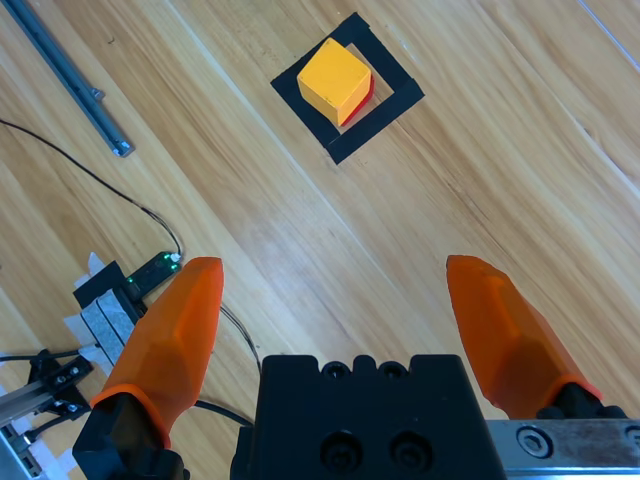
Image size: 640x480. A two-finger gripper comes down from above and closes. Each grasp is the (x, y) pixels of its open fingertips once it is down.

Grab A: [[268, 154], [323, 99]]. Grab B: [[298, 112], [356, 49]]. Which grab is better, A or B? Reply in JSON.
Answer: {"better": "B", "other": "finger_hits_object"}

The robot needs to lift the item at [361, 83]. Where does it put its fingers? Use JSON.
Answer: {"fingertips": [[304, 125], [365, 47]]}

